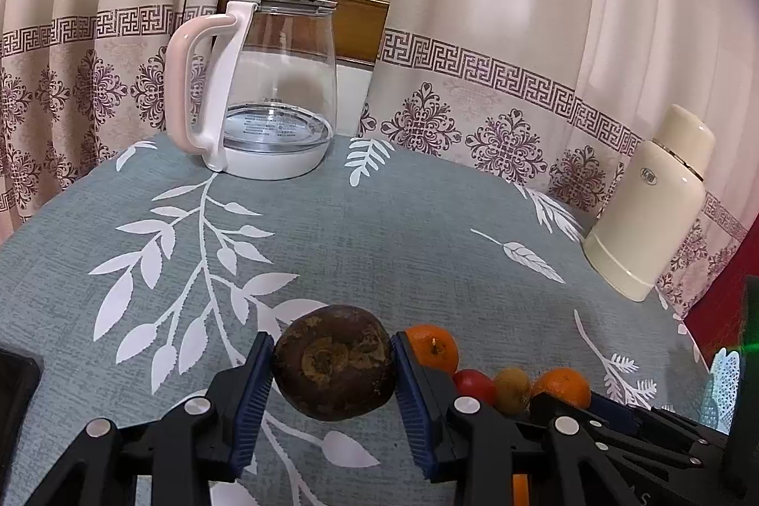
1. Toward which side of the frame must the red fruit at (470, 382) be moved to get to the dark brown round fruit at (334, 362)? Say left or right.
left
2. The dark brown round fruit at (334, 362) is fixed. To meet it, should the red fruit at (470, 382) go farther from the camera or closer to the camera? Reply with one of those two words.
closer
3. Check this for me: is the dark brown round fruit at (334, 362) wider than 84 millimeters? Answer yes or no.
no
